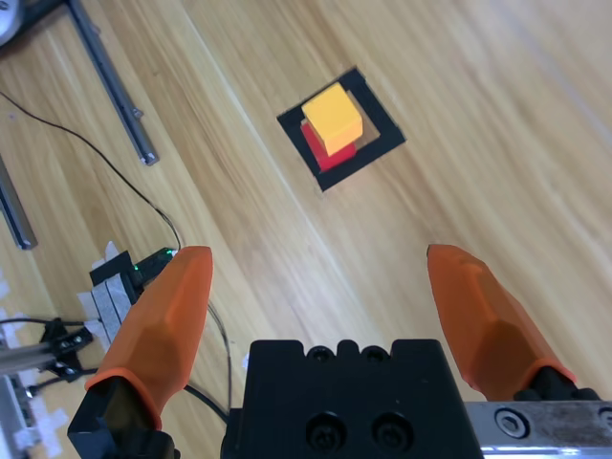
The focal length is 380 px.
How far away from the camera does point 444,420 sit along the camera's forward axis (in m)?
0.066

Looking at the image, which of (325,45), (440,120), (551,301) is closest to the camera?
(551,301)

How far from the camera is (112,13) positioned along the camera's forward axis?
1.564ft

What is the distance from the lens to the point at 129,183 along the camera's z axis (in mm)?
445

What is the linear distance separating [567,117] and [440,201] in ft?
0.480

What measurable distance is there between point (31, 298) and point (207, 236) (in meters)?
0.240

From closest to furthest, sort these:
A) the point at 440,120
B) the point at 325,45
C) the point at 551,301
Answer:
the point at 551,301 < the point at 440,120 < the point at 325,45

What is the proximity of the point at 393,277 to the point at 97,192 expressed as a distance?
363 millimetres

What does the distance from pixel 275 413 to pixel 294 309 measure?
1.079ft

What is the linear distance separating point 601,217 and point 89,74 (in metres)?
0.599

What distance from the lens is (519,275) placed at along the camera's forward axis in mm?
356

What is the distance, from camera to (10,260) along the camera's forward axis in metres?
0.464

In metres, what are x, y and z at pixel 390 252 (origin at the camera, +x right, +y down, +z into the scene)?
(0.086, 0.016, 0.381)

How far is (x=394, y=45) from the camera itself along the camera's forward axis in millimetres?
404

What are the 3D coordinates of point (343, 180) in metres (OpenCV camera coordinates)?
(0.040, -0.061, 0.398)

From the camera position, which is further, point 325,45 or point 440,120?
point 325,45

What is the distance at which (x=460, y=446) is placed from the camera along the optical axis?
62mm

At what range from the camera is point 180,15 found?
45.8cm

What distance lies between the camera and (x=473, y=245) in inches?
14.45

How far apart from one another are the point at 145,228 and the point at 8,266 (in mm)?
194

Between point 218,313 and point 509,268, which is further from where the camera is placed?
point 218,313

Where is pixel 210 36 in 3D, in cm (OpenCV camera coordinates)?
(-11.4, -24.1, 44.7)
